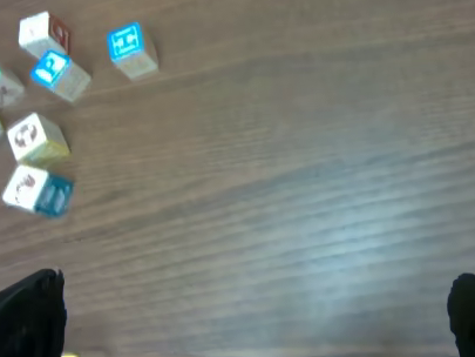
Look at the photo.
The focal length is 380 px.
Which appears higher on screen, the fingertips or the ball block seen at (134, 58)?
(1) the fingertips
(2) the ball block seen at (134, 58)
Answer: (2)
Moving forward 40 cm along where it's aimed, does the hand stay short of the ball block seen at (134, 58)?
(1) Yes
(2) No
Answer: (2)
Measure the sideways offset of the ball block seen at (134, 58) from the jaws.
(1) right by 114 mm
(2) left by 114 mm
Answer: (2)
